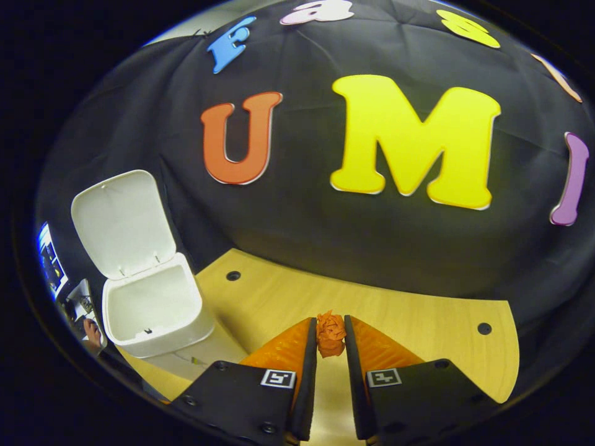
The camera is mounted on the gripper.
Query: Is the spot at pixel (349,145) nearer the camera than the spot at pixel (193,192) is? Return a boolean.
Result: True
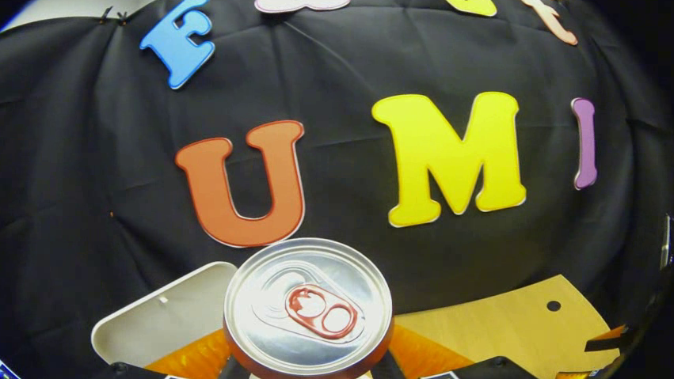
Query: Is the spot at pixel (448,77) nearer the camera than the spot at pixel (345,338) is? Return a boolean.
Result: False
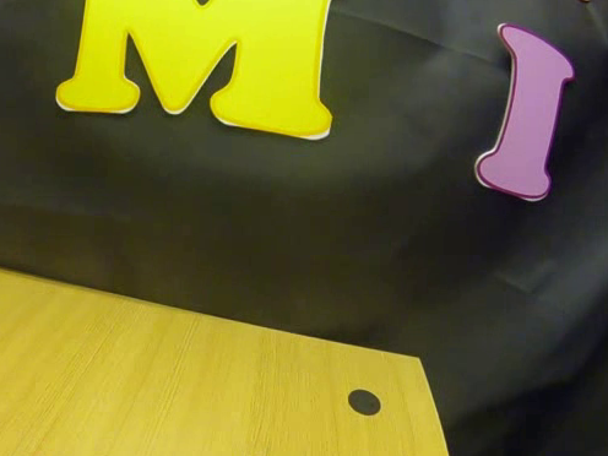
Query: Is the spot at pixel (356,182) nearer the camera than the spot at pixel (340,323) is? Return a boolean.
Result: True
